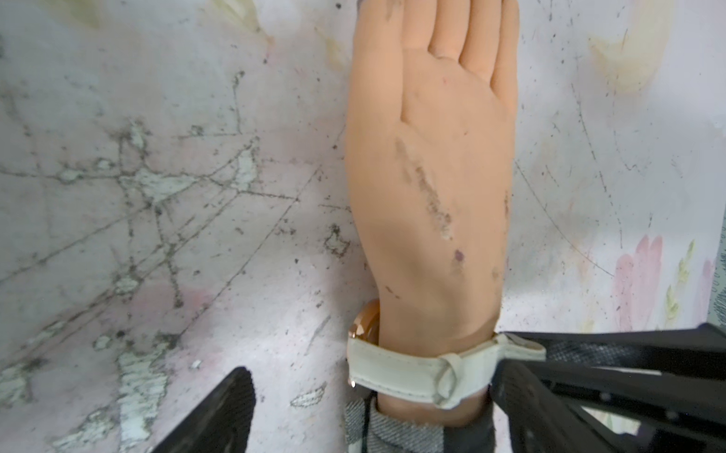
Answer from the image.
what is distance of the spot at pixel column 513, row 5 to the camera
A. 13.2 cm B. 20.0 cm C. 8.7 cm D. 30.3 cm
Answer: A. 13.2 cm
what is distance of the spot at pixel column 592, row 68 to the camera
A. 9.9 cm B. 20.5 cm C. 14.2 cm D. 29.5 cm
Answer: B. 20.5 cm
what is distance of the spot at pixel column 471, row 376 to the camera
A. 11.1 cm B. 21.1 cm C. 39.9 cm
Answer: A. 11.1 cm
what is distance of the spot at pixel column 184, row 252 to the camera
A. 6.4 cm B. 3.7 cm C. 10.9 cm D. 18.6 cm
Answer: C. 10.9 cm
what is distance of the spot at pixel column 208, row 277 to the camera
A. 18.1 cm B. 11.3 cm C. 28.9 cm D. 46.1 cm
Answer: B. 11.3 cm
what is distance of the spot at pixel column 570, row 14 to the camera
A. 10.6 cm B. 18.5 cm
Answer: B. 18.5 cm
